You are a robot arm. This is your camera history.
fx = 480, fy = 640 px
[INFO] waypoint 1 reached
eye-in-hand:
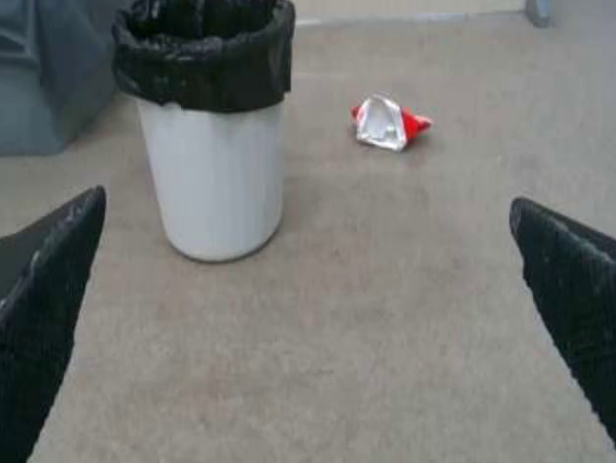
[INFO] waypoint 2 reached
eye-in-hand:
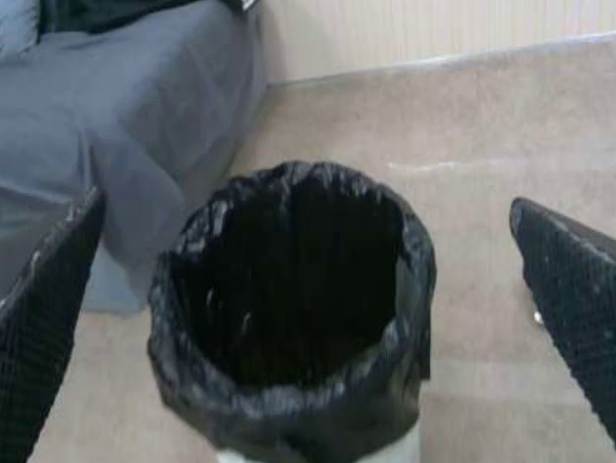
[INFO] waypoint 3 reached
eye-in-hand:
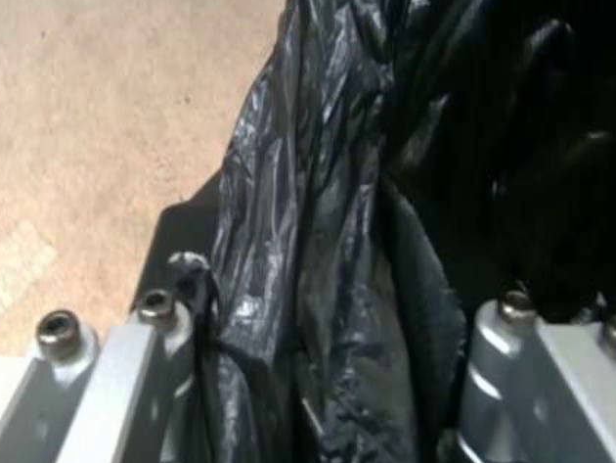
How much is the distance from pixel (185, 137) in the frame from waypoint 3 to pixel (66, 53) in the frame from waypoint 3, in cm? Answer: 12.9 centimetres or so.
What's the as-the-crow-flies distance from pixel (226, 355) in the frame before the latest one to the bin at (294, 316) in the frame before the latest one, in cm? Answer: My estimate is 9.0 centimetres.
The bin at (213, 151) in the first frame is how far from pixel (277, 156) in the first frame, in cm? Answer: Estimated: 10.8 centimetres.
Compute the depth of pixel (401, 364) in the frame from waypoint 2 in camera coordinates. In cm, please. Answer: That's 35.2 centimetres.
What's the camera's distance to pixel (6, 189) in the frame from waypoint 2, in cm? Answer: About 73.7 centimetres from the camera.
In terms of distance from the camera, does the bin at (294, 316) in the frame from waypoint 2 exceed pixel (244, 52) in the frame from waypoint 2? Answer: no
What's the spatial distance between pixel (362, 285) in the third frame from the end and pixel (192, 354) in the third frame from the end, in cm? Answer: My estimate is 24.0 centimetres.
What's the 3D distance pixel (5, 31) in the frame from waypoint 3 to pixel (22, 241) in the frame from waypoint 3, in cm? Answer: Somewhere around 16.6 centimetres.
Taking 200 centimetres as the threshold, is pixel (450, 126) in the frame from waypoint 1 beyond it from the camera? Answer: no
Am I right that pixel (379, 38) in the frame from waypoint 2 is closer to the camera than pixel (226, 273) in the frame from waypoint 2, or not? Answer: no
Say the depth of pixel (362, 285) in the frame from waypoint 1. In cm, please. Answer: About 67.1 centimetres.
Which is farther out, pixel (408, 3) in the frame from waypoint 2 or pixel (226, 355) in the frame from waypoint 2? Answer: My answer is pixel (408, 3) in the frame from waypoint 2.
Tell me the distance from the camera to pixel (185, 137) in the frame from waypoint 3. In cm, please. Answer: Depth: 34.8 centimetres.
